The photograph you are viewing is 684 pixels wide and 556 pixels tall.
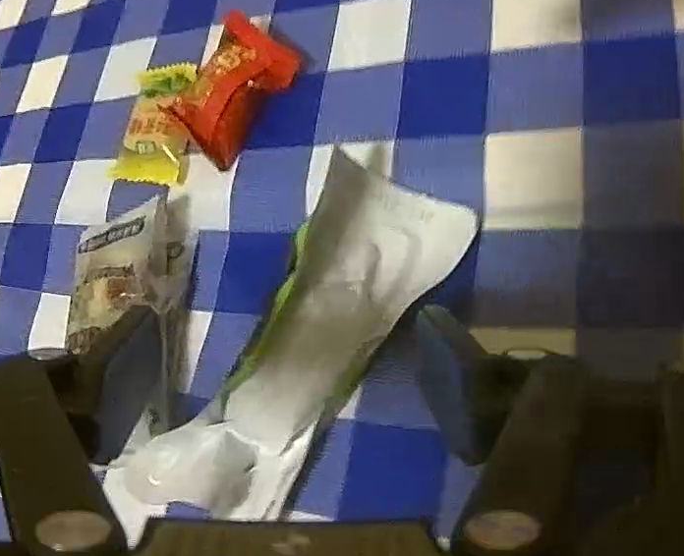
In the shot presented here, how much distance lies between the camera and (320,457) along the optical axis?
0.20m

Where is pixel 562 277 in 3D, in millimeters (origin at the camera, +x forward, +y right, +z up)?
(181, 56, -1)

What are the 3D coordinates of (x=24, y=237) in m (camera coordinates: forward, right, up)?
(0.280, -0.129, 0.014)

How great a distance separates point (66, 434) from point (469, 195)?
141mm

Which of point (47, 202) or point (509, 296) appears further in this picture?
point (47, 202)

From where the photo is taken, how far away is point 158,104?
9.73 inches

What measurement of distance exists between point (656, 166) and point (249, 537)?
151mm

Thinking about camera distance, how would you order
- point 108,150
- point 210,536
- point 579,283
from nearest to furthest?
1. point 210,536
2. point 579,283
3. point 108,150

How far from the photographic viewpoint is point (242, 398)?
0.19 m

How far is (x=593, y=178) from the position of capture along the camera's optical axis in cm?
18.3

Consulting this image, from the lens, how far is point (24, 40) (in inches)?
12.86

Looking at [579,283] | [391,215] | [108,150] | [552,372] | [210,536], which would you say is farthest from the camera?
[108,150]

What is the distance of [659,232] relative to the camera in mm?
171

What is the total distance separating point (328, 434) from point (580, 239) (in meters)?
0.08

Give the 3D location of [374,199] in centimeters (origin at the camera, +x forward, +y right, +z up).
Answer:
(20.4, 0.9, 2.2)

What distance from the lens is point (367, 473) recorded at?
0.621ft

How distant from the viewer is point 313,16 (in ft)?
0.80

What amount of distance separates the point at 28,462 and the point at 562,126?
16.1 centimetres

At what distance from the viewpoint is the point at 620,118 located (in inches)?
7.21

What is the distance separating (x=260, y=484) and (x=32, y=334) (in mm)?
121

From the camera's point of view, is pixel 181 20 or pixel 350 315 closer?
pixel 350 315

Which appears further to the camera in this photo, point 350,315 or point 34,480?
point 350,315

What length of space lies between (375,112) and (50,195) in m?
0.14
